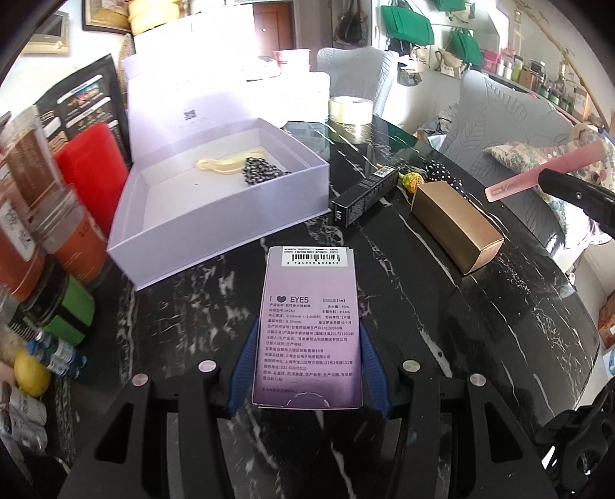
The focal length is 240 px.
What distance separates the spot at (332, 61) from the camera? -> 655 millimetres.
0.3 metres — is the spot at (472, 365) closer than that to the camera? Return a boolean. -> True
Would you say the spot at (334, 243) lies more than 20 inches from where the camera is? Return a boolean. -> False
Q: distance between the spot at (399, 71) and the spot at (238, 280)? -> 2211 millimetres.
